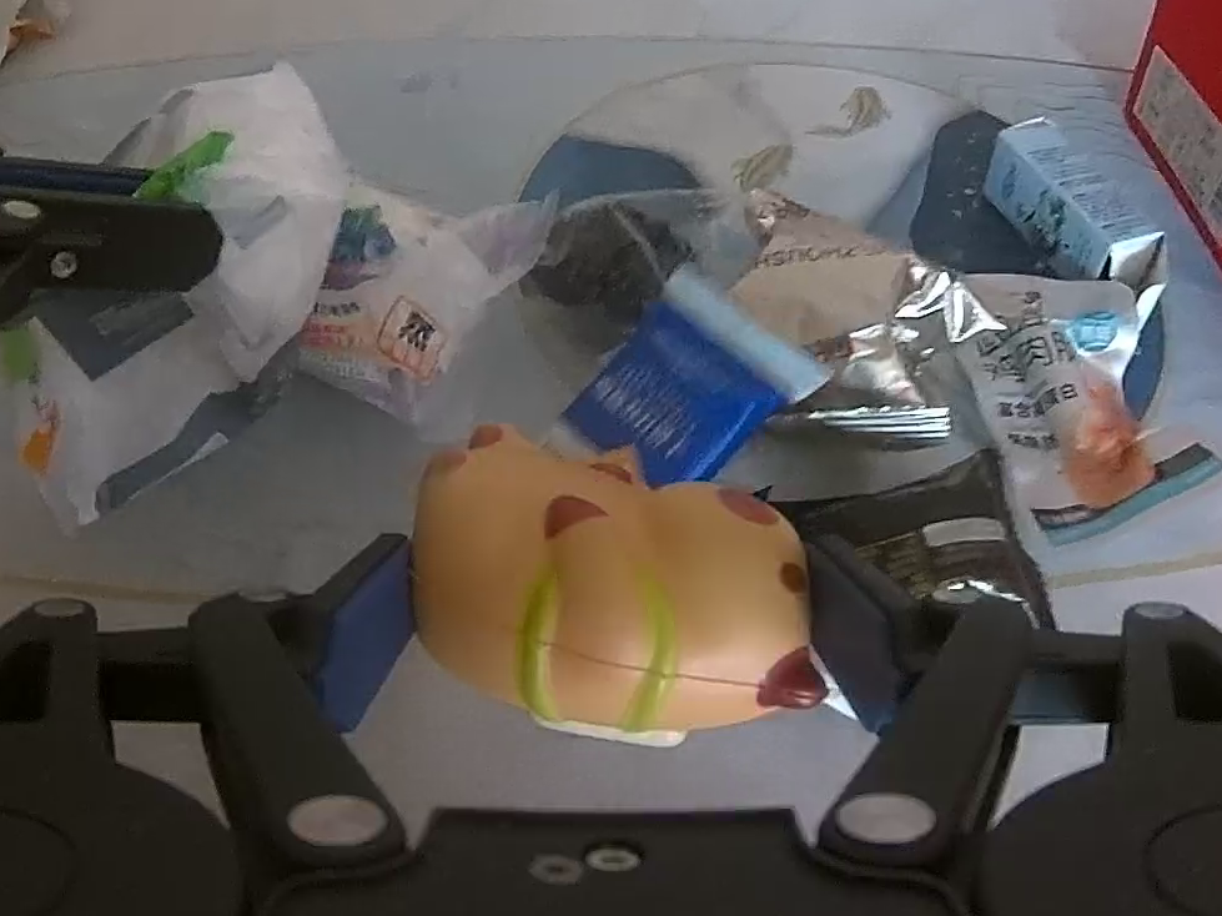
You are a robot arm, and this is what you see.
Which direction should a lid resting on the blue biscuit packet @ (x=672, y=383) be shifted in the image to cover the black packet @ (x=921, y=533) instead, left or right? Answer: right
When the wrist drifts right in the image from above the yellow animal toy @ (x=612, y=583), is it going away from or toward the black packet @ (x=921, y=533)? Answer: toward
With columns numbered from the right edge, is the column shift that would bring the small milk carton @ (x=1059, y=196) to the centre positive or negative? Answer: positive
To get the black packet @ (x=921, y=533) sharp after focusing on the yellow animal toy @ (x=612, y=583), would the focus have to move closer in? Answer: no
If motion from the blue biscuit packet @ (x=672, y=383)'s position to the snack pouch @ (x=1059, y=383)'s position continued one more equal step, would it end up to the right or left of the snack pouch @ (x=1059, y=383)? Answer: right
From which side should air be blown at the bag @ (x=250, y=184) to move it toward the photo's middle, left or right? Answer: left
